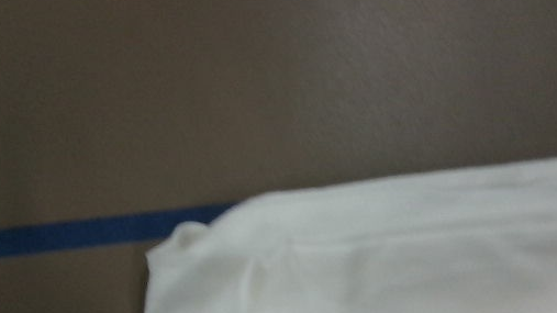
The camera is 18.8 centimeters above the table.
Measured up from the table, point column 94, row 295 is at 0.0 centimeters.
